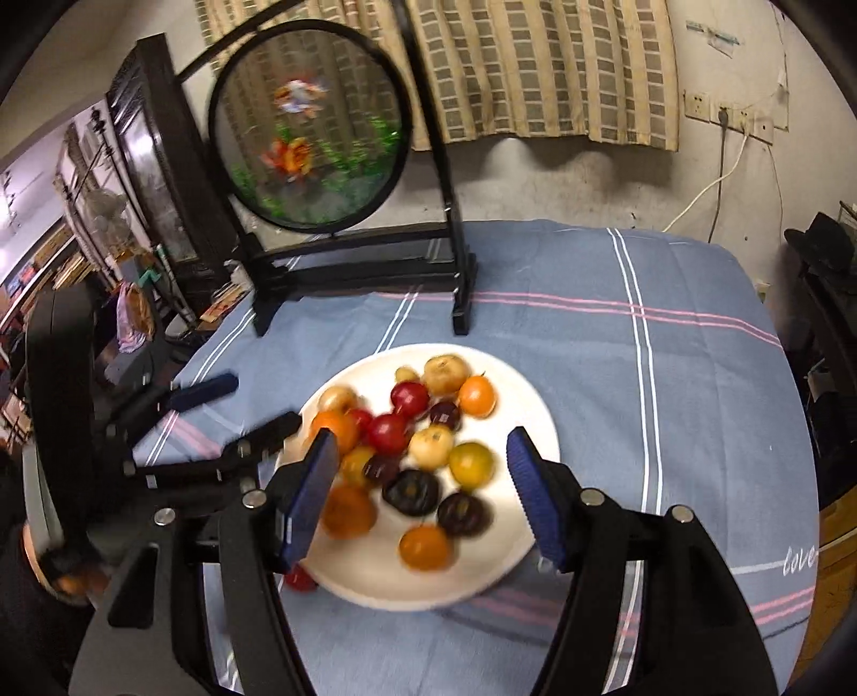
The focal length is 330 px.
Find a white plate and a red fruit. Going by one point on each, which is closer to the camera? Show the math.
White plate: at (364, 571), depth ≈ 22.2 cm
Red fruit: at (408, 397), depth ≈ 30.2 cm
Depths: 22.2 < 30.2
Closer: white plate
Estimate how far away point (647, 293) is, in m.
0.34
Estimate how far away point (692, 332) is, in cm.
28.8
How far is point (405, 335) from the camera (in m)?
0.42
